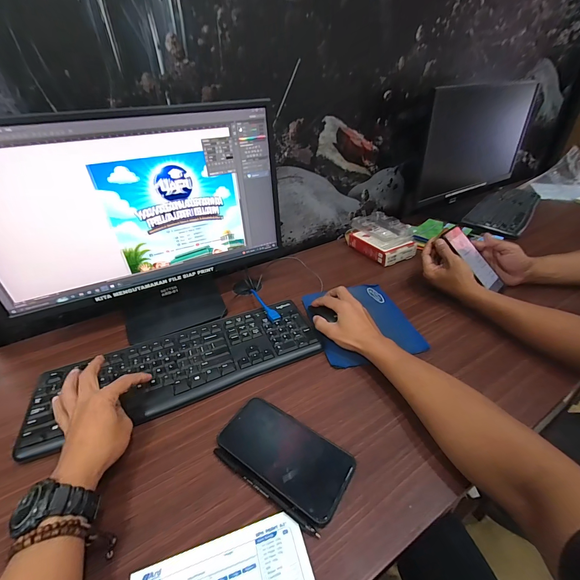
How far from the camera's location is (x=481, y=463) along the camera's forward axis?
1.008 feet

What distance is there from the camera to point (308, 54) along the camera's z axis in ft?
2.047

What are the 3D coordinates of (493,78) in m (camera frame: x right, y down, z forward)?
(0.632, -0.658, 0.916)

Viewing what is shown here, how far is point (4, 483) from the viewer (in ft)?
1.175

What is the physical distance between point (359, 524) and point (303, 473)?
0.238 feet

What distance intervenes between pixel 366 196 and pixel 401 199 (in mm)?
161

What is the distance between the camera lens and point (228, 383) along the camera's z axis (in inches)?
17.55

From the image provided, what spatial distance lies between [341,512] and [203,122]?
57.0 cm

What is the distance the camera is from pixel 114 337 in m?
0.566

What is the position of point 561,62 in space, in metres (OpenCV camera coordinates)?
(1.066, -0.894, 1.158)

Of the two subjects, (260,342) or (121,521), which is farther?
(260,342)

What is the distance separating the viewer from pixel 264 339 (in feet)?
1.672

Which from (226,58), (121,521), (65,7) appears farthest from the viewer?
(226,58)

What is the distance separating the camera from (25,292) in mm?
476

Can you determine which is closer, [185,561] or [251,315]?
[185,561]

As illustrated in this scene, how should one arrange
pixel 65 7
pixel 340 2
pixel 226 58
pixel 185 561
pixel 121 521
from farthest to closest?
1. pixel 340 2
2. pixel 226 58
3. pixel 65 7
4. pixel 121 521
5. pixel 185 561

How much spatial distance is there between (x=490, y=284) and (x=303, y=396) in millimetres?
440

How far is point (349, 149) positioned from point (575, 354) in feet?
2.113

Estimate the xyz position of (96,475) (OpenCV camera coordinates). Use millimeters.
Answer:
(-204, 196, 310)

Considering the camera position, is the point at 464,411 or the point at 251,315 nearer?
the point at 464,411

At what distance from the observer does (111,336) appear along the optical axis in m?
0.572

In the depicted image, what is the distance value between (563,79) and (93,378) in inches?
73.47

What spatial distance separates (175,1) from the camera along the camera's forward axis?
0.481m
